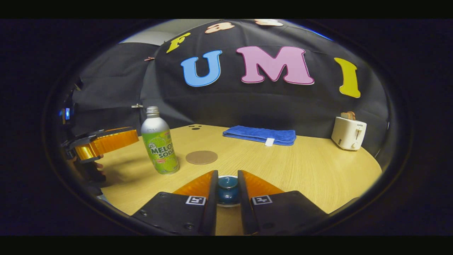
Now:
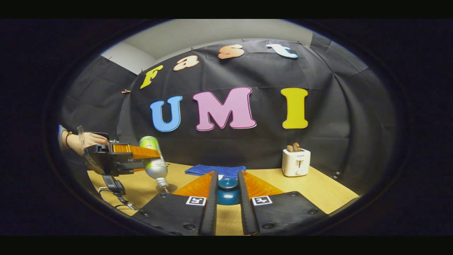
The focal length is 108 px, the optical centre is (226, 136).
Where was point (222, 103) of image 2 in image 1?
[273, 57]
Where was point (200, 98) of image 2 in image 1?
[246, 51]
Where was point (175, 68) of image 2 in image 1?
[206, 31]
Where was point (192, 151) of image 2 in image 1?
[234, 107]
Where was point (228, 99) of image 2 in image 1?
[280, 54]
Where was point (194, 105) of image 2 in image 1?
[238, 58]
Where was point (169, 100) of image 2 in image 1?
[205, 55]
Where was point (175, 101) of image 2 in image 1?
[213, 55]
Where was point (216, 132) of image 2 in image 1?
[266, 85]
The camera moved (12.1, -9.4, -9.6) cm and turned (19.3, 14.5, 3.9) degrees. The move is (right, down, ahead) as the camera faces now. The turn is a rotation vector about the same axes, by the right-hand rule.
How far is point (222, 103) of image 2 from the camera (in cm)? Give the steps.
Same point in image 1: (273, 57)
Lens distortion: too large to triangulate
Estimated depth ≈ 59.1 cm
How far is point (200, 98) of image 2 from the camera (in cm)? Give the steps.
Same point in image 1: (246, 51)
Lens distortion: too large to triangulate
Estimated depth ≈ 61.6 cm
